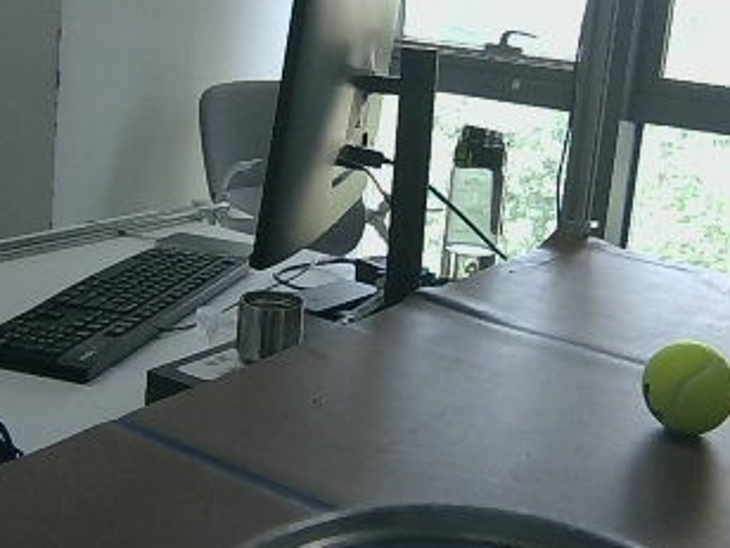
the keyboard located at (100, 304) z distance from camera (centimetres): 124.2
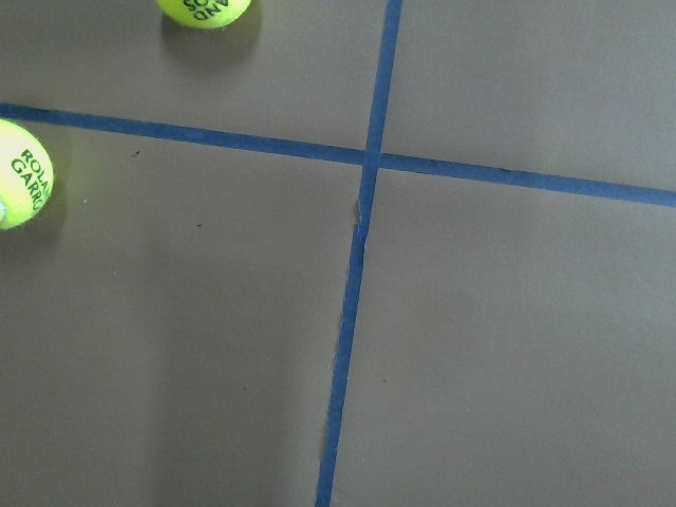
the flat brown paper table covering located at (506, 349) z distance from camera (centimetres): 32.5
